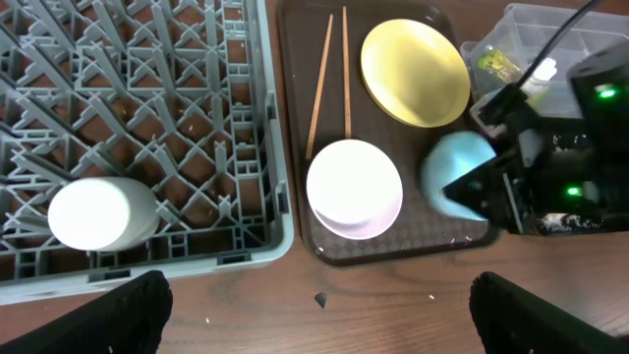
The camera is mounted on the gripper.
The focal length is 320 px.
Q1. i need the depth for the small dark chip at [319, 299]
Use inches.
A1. It's about 14.9 inches away.

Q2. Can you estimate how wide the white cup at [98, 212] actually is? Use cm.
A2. Somewhere near 5.9 centimetres.

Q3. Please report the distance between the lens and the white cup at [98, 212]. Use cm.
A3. Maybe 24.9 centimetres.

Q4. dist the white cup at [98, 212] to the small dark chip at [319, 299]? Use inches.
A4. ~9.8 inches

